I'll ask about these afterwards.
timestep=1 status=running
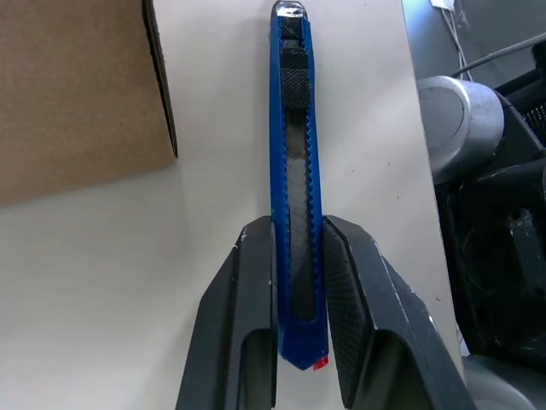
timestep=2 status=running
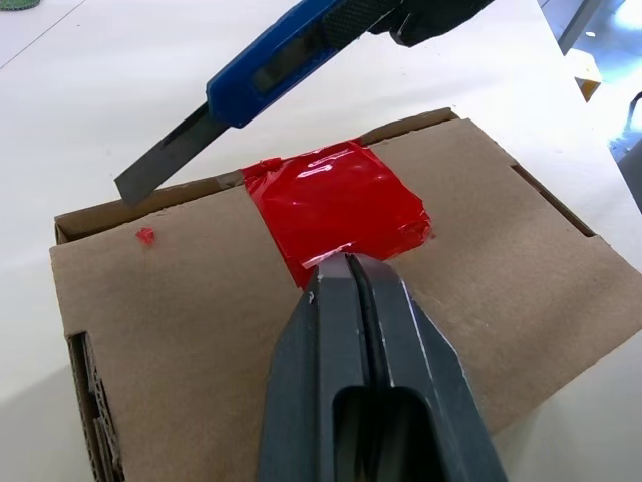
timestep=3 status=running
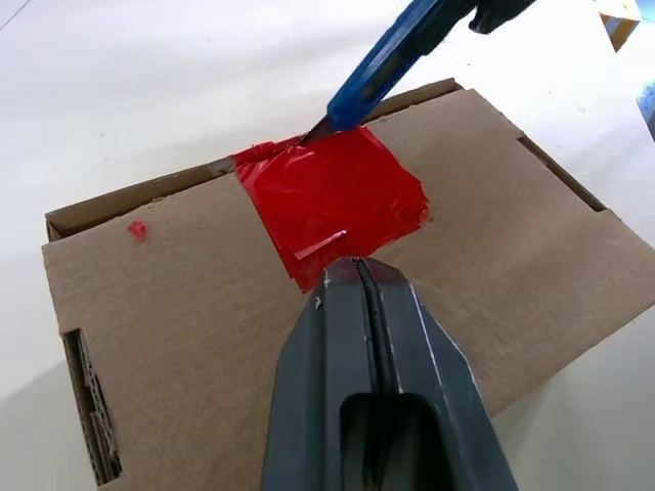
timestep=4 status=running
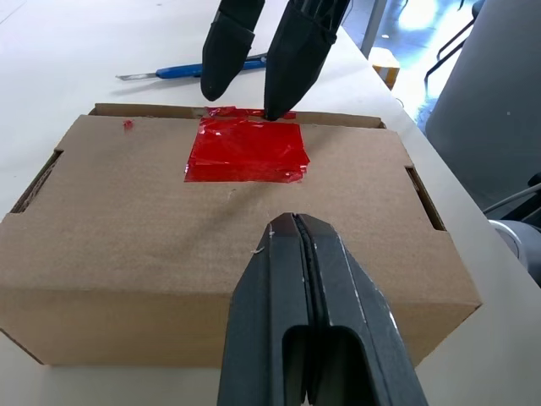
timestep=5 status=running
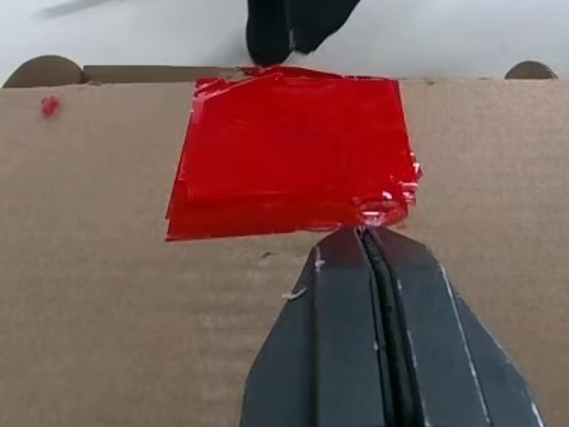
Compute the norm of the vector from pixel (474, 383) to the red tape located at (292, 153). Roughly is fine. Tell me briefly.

~72 millimeters

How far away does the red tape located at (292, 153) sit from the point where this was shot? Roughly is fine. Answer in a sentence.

That's 124 millimeters.

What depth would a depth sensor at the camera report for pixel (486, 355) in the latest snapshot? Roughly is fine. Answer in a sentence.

Pixel (486, 355) in the latest snapshot sits about 64 millimeters away.

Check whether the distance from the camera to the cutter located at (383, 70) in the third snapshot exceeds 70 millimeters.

yes

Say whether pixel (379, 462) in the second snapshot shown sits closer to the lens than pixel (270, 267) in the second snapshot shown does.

yes

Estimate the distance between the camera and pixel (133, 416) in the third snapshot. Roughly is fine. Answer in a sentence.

It's roughly 86 millimeters from the lens.

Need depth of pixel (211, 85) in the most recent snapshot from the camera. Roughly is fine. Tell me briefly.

140 millimeters from the camera.

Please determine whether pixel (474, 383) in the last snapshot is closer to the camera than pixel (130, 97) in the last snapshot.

yes

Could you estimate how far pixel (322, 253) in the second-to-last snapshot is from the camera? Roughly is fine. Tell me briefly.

Approximately 71 millimeters.

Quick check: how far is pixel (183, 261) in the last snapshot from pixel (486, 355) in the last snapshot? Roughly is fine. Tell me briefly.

Looks like 61 millimeters.

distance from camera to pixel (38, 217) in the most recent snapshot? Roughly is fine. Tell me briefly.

Close to 118 millimeters.

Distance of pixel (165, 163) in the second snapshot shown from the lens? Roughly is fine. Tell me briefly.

Maybe 120 millimeters.

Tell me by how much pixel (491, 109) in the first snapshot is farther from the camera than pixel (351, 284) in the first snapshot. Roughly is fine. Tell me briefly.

Roughly 211 millimeters.

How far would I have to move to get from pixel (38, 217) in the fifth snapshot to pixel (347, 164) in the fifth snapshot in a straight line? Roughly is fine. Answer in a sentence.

I get 61 millimeters.

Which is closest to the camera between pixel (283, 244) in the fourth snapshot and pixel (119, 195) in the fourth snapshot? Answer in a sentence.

That would be pixel (283, 244) in the fourth snapshot.

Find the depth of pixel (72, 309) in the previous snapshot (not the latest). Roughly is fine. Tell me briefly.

Around 95 millimeters.

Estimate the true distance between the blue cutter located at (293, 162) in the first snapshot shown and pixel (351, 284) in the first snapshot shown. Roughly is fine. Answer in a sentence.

I'd say 46 millimeters.

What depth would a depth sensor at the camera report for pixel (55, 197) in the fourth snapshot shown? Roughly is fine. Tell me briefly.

Roughly 113 millimeters.

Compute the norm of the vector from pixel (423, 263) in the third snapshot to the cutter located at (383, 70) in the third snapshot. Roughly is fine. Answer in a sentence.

That's roughly 63 millimeters.

